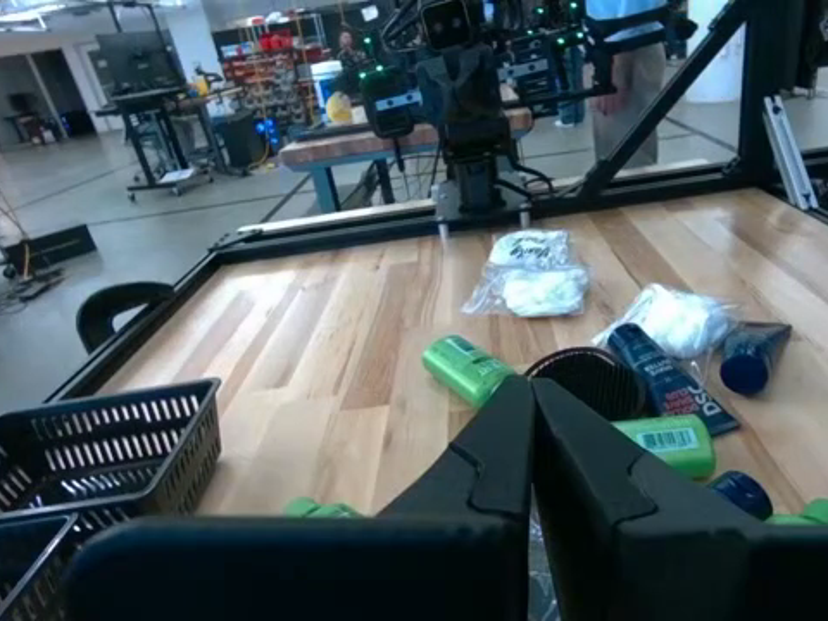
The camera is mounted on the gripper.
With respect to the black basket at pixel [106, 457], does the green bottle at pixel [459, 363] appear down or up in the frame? up
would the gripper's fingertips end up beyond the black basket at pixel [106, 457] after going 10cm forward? No.
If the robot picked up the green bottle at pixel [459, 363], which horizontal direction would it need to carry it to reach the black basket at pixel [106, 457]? left
